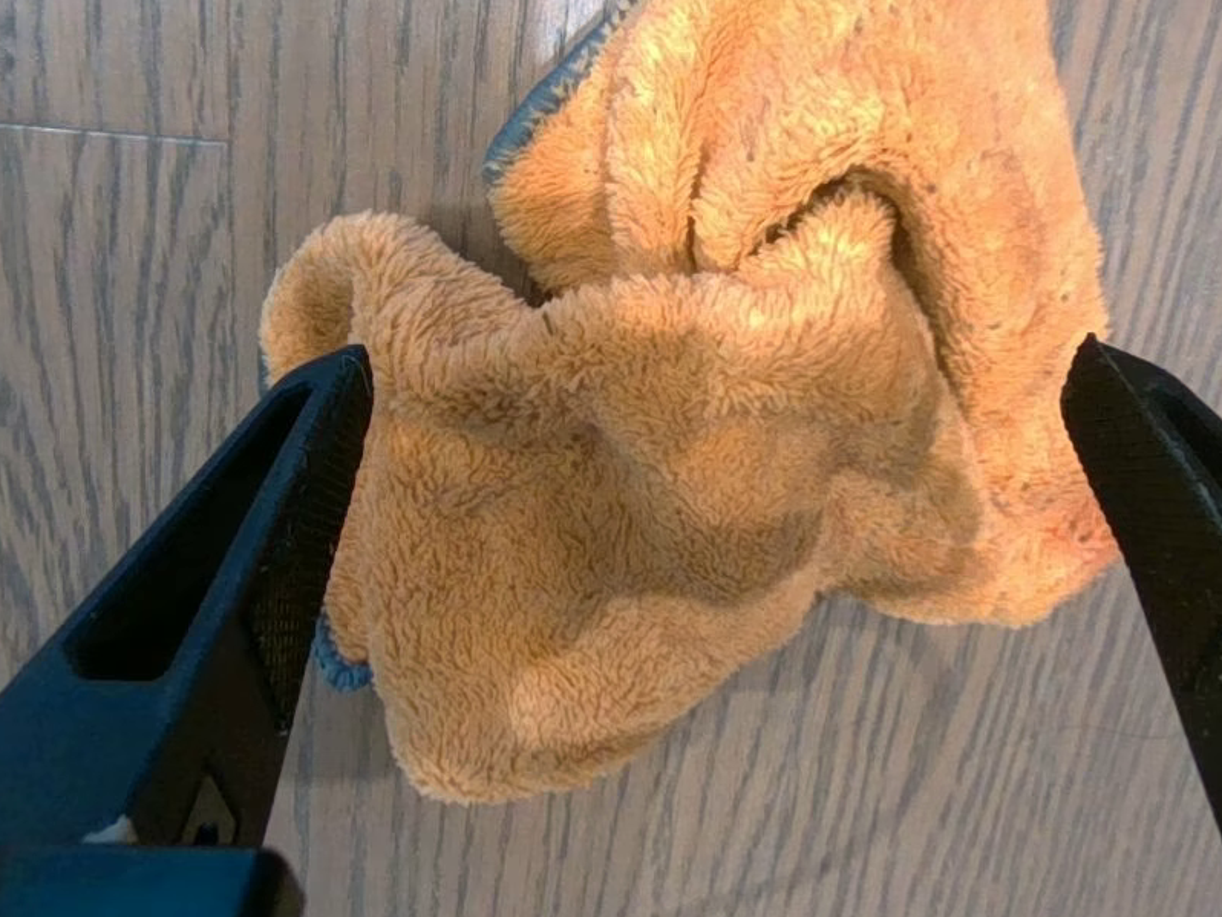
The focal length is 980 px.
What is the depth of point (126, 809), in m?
0.063
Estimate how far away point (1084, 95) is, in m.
0.191
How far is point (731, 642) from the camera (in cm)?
19.7
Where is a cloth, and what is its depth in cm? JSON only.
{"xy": [717, 478], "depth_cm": 16.8}
